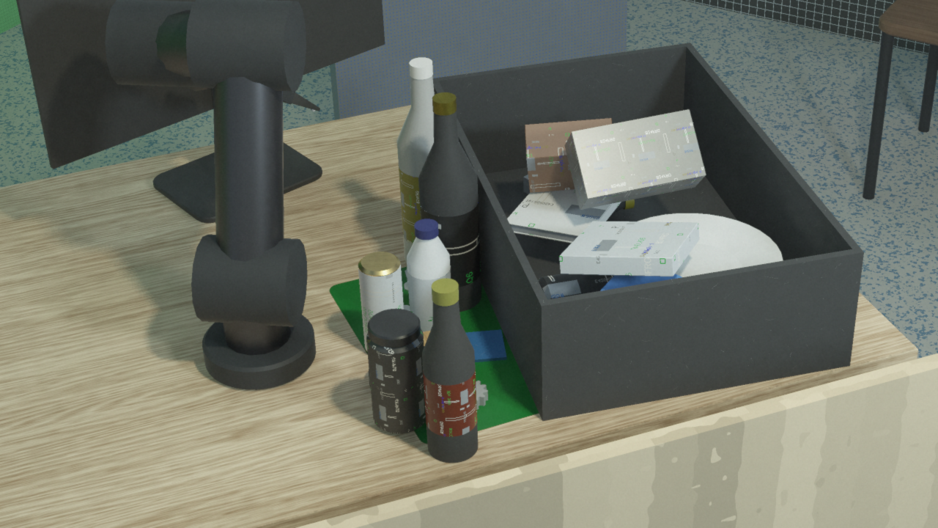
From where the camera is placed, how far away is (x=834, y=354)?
1.985 meters

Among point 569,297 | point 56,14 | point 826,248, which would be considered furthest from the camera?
point 56,14

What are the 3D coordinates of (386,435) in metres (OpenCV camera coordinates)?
(-0.099, 0.206, 1.919)

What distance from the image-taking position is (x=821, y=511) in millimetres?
1613

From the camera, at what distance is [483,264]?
7.049ft

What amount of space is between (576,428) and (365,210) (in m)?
0.586

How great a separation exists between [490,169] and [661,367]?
59.5cm

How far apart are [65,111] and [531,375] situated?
2.480 feet

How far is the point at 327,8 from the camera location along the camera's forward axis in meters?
2.408

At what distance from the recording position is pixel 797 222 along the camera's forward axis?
206.9 centimetres

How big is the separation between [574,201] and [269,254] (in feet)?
1.582

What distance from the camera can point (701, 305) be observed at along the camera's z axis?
1893 millimetres

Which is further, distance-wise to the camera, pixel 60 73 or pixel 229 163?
pixel 60 73

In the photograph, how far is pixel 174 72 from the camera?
199.0cm

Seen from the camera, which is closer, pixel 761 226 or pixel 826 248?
pixel 826 248

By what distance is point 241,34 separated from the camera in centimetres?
187.0

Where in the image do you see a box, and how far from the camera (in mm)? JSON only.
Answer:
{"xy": [630, 248], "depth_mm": 1950}

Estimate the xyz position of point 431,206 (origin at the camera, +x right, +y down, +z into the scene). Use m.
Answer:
(-0.048, -0.074, 2.044)
